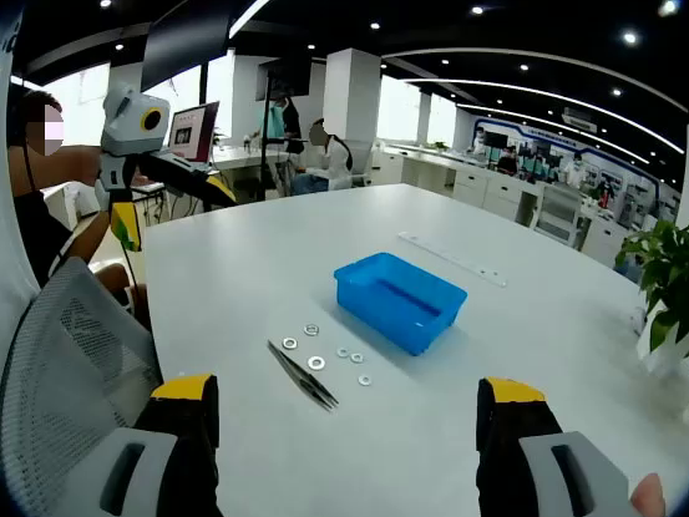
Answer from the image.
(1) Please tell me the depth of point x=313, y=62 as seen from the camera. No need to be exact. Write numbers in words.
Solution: Three hundred eighty-nine centimetres
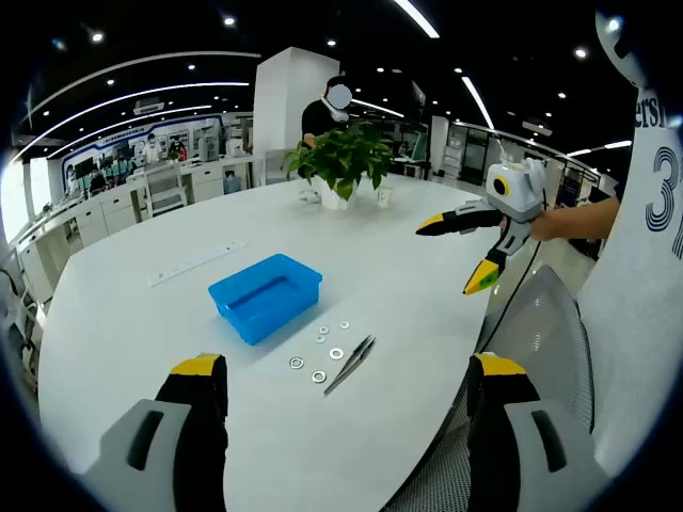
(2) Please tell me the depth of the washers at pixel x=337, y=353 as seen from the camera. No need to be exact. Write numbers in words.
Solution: Thirty centimetres
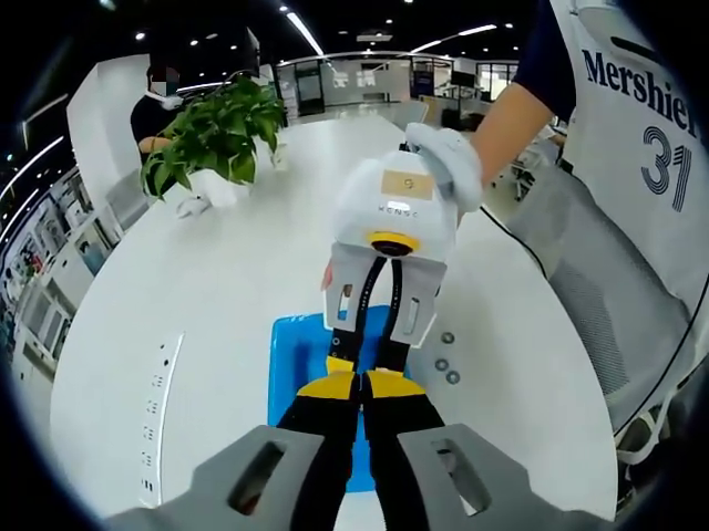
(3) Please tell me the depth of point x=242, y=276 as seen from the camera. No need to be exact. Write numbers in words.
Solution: Thirty-five centimetres
